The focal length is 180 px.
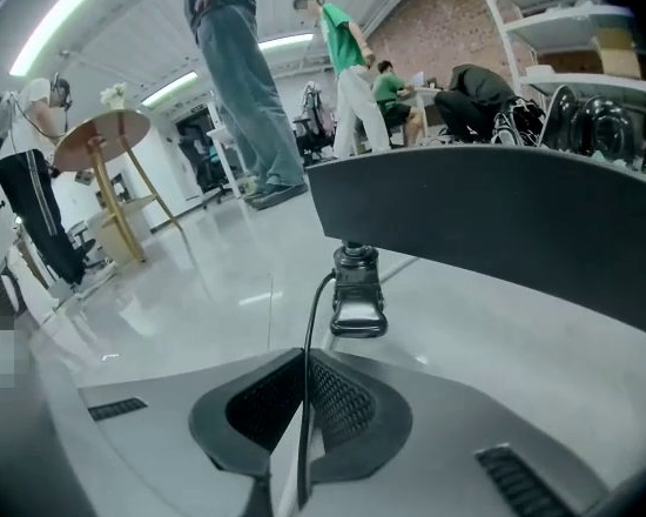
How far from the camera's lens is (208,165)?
1.950 m

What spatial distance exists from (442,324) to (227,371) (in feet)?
0.555

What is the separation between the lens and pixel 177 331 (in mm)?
197

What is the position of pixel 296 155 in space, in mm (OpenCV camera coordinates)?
(-111, -451, 713)

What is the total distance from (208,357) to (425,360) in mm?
210

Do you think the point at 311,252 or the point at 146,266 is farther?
the point at 146,266

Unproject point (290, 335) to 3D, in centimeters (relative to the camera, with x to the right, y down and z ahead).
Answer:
(-3.2, 7.7, 16.7)

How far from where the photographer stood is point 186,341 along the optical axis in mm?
180

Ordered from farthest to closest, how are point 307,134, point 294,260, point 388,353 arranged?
point 307,134 > point 294,260 > point 388,353

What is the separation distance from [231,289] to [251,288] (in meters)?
0.039

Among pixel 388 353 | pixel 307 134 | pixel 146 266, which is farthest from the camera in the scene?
pixel 307 134

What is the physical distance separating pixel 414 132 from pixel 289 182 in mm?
1874

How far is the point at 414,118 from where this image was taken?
1568 millimetres

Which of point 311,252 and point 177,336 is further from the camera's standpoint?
point 311,252

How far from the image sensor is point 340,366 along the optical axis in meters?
0.082

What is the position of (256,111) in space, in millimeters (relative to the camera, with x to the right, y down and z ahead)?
(-249, -578, 552)

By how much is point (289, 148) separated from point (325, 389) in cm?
80.9

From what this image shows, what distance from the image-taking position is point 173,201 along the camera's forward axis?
3.000 metres

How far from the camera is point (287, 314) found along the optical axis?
0.194 meters

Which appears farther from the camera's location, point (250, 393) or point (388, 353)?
point (388, 353)

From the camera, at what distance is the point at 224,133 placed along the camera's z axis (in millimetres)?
1460

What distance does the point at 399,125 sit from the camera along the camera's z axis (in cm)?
172.3

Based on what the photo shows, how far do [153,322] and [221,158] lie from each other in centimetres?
190.5
